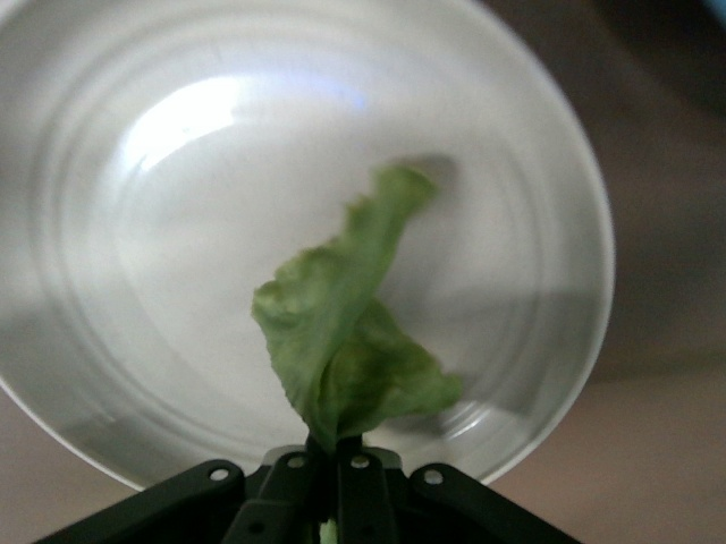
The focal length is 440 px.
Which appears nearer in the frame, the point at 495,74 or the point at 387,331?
the point at 495,74

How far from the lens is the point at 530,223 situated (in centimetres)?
13.2

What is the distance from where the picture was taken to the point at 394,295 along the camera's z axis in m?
0.149

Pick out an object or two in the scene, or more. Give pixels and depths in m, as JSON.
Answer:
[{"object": "beige plate", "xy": [171, 126], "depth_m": 0.127}]

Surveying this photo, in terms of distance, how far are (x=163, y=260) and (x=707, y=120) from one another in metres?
0.172

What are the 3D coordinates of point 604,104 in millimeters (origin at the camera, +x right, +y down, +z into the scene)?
(67, -49, 123)

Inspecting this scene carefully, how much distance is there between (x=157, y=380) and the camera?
173 millimetres

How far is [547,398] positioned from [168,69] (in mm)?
153

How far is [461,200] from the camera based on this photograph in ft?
0.434

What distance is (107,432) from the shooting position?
16.9 cm

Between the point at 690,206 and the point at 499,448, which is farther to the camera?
the point at 499,448

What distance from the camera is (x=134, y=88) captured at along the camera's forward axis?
12.2cm

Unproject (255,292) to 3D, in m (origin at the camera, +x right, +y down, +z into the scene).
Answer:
(-0.036, 0.005, 0.143)

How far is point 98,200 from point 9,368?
0.067m

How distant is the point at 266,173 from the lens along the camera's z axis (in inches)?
5.23

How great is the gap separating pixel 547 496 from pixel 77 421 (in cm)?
20.1

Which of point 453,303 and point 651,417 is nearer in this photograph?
point 453,303

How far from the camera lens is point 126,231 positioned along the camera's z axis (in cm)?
14.4
